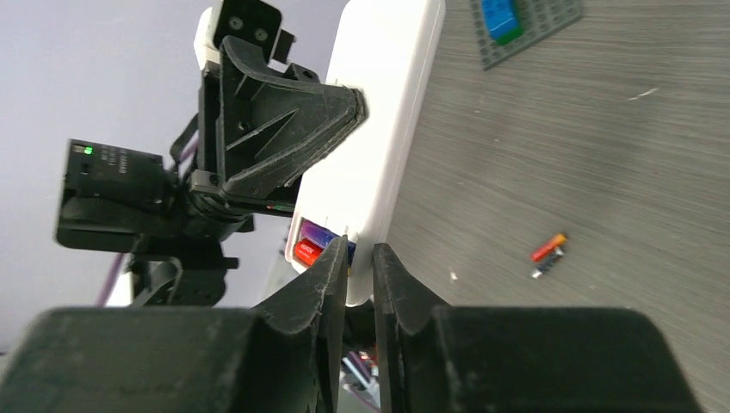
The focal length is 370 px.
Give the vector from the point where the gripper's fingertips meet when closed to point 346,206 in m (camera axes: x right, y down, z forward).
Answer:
(-0.005, -0.018, 0.005)

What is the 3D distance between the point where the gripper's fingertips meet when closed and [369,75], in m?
0.071

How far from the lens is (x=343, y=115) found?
147 mm

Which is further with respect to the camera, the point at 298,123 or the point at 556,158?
the point at 556,158

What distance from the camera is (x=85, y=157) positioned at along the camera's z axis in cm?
22.2

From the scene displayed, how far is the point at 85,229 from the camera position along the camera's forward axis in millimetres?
232

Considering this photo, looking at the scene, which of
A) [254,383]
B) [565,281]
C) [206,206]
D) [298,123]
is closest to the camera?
[254,383]

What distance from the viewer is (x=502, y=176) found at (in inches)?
18.55

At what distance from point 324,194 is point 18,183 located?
1.862 ft

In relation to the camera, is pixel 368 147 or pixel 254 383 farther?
pixel 368 147

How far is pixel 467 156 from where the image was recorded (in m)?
0.513

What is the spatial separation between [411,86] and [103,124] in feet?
1.849

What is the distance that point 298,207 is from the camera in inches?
7.17

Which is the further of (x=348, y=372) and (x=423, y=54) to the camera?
(x=348, y=372)

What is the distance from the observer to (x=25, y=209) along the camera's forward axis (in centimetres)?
51.7

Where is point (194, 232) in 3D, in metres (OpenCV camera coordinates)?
(-0.126, 0.018, 0.270)

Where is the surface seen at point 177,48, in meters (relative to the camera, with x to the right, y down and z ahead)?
(-0.282, -0.237, 0.550)

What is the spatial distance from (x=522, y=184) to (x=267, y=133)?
0.358m

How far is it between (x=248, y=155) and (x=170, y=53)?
46.8 centimetres

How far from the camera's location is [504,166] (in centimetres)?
47.1

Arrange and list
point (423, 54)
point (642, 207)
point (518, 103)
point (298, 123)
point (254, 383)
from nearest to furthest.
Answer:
point (254, 383) < point (423, 54) < point (298, 123) < point (642, 207) < point (518, 103)

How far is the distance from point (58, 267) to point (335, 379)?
2.184ft

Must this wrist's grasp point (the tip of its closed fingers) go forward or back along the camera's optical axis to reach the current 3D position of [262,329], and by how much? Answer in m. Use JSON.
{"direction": "back", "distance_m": 0.110}

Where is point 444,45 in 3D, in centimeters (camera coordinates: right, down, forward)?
(12.0, -25.3, 57.7)

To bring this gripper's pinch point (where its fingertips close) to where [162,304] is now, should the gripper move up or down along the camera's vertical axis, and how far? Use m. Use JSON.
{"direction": "down", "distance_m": 0.059}

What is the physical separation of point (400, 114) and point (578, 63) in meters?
0.390

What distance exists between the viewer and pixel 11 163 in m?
0.490
